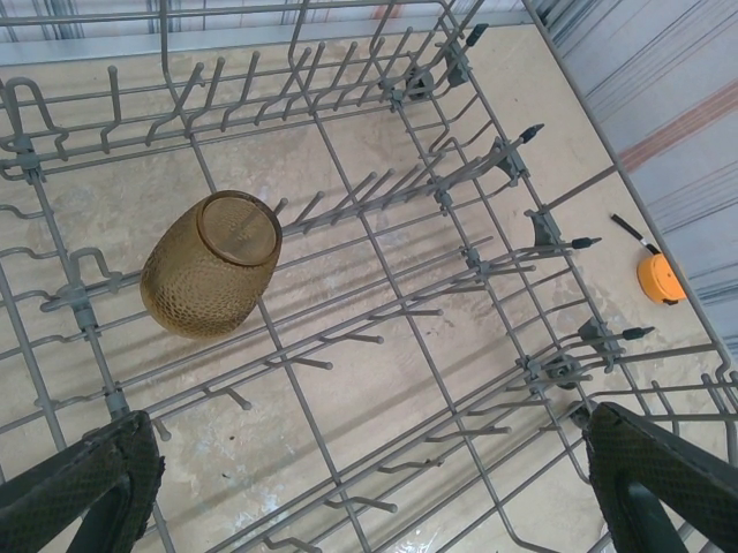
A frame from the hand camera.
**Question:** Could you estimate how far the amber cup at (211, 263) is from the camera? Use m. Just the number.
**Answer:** 0.234

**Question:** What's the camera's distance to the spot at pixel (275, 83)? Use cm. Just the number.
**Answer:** 44.2

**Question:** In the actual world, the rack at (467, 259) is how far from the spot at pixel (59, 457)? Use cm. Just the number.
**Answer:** 37.4

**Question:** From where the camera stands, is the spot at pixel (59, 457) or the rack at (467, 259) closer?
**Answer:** spot at pixel (59, 457)

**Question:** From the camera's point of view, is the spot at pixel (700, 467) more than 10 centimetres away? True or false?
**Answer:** false

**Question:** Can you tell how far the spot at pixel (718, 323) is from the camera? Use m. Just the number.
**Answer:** 0.629

